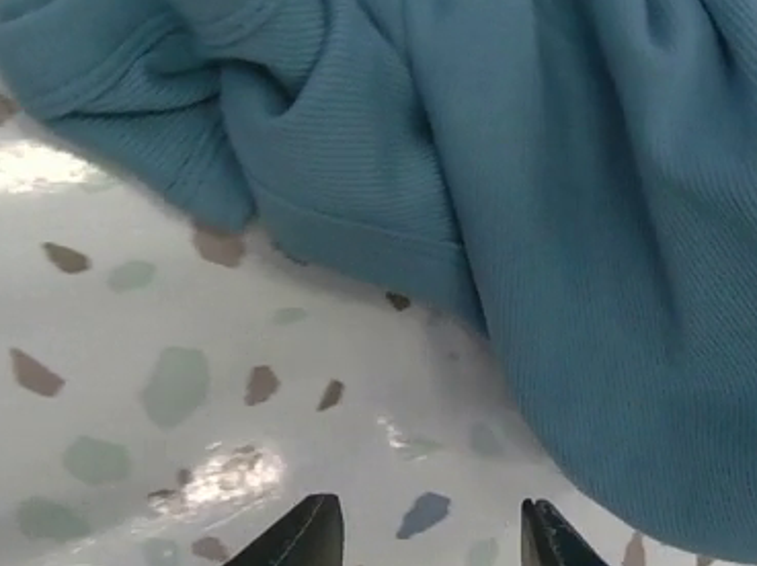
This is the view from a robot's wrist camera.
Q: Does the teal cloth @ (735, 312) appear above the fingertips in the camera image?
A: Yes.
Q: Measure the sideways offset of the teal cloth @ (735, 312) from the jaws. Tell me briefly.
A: 6.9 cm right or so.
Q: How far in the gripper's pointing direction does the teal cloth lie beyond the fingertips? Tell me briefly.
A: Roughly 5.3 cm ahead of the tips.
